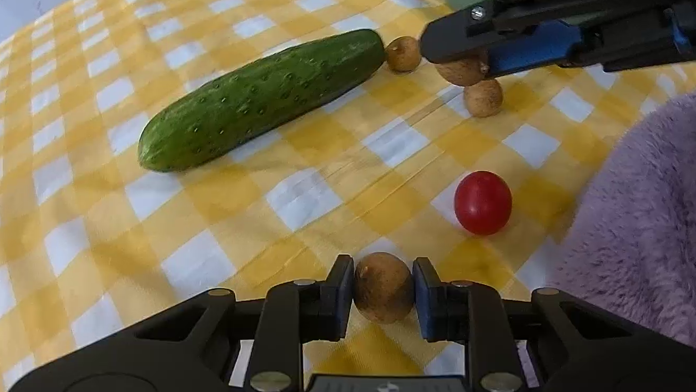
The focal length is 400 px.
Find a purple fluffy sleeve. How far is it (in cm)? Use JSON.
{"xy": [674, 218], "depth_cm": 11.6}
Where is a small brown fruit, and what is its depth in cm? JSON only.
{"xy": [384, 286], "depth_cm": 13.0}
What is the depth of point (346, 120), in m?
0.225
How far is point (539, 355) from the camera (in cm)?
8.3
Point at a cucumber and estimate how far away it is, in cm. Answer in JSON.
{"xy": [261, 99], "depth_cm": 19.2}
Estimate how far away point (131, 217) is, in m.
0.172
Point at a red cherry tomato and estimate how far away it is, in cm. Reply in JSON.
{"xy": [482, 202], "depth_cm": 17.2}
